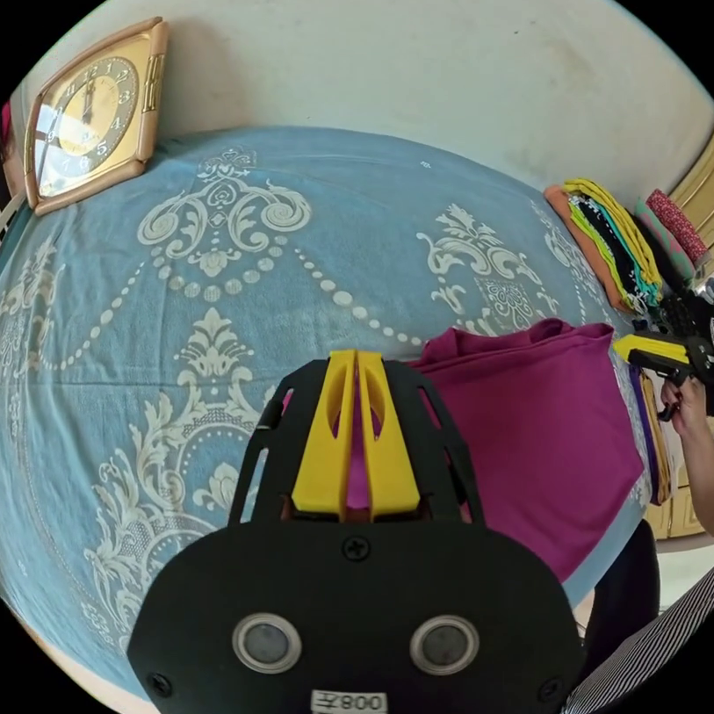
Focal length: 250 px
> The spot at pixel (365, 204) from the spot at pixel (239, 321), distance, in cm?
26.5 cm
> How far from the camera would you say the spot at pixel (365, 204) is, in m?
0.343 m
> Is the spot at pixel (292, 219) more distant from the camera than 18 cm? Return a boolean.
True
